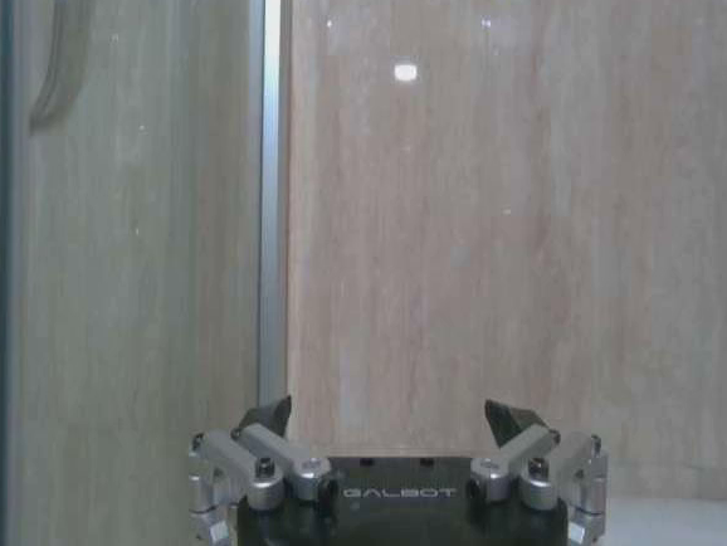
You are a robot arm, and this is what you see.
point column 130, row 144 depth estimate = 57.2 cm
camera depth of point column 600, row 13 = 55.8 cm
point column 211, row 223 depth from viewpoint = 55.4 cm
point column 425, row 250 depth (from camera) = 57.9 cm
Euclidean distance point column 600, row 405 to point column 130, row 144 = 70.7 cm
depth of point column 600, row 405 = 54.7 cm
